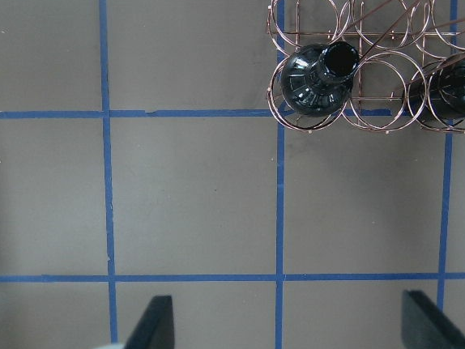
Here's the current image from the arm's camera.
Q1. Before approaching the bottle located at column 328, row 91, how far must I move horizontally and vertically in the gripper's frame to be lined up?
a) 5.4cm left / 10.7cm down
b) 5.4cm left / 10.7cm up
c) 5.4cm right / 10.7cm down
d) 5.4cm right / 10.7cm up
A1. d

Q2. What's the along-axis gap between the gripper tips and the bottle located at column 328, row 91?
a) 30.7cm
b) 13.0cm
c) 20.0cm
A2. c

